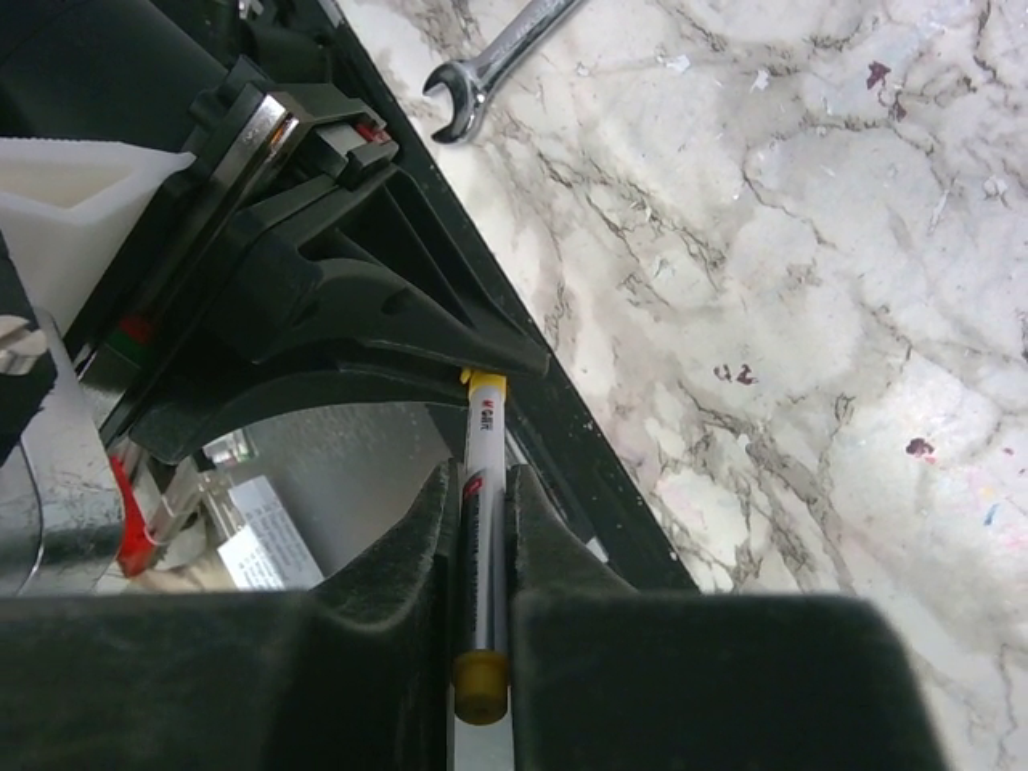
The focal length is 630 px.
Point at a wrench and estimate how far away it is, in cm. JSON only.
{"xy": [473, 79], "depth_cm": 36.5}
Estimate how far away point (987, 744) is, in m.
0.274
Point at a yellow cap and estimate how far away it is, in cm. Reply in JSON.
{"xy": [479, 670], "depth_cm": 9.6}
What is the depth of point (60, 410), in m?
0.073
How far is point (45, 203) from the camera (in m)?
0.082
